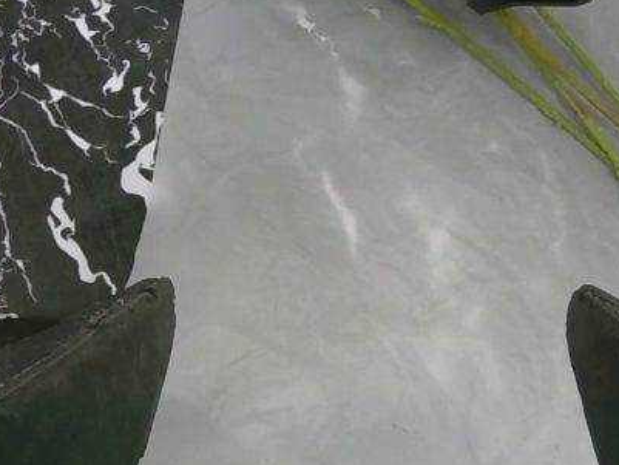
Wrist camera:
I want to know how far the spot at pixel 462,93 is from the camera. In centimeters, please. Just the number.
37.6
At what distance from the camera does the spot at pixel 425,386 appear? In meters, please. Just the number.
0.359
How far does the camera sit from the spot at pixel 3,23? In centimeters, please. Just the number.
40.6
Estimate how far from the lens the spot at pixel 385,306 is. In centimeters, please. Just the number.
36.6
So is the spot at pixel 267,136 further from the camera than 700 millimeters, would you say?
No.
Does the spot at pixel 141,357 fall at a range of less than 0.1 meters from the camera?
No.
